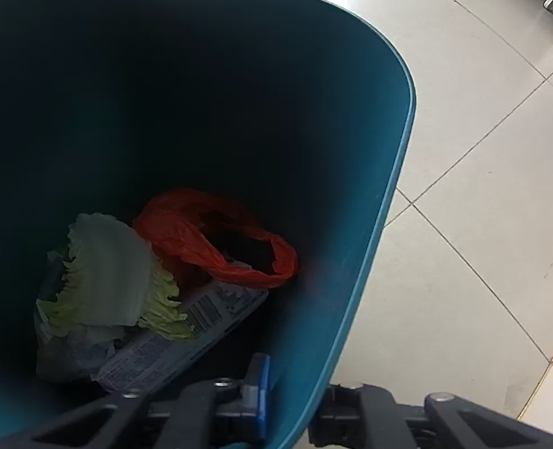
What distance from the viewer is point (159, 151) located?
0.981 ft

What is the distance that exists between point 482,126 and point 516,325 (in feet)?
1.086

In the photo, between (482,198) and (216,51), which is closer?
(216,51)

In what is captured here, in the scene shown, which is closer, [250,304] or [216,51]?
[216,51]

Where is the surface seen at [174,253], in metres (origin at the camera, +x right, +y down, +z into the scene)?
(-0.071, 0.020, 0.284)

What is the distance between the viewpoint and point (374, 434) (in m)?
0.069

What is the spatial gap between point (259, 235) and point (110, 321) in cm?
12.7

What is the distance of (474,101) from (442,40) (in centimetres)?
16.7

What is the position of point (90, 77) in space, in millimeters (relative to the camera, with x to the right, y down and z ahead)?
(-122, -100, 243)

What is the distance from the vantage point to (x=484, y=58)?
0.714m

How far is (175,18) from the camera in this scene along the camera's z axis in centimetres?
21.4

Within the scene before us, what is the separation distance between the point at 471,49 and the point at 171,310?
767 mm

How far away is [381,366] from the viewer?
1.307 ft

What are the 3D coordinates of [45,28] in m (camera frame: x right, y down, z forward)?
(-0.135, -0.119, 0.197)

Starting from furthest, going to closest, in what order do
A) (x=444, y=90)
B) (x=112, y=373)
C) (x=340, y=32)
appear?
(x=444, y=90)
(x=112, y=373)
(x=340, y=32)

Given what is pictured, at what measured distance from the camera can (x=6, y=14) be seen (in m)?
0.168

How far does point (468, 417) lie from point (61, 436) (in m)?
0.085

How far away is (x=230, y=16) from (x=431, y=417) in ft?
0.676

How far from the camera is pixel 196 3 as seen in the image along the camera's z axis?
201 mm

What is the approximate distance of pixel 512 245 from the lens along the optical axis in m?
0.506

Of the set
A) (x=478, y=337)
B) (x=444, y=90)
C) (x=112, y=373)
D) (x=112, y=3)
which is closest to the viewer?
(x=112, y=3)

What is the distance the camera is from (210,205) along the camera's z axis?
30.6cm

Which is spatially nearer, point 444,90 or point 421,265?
point 421,265
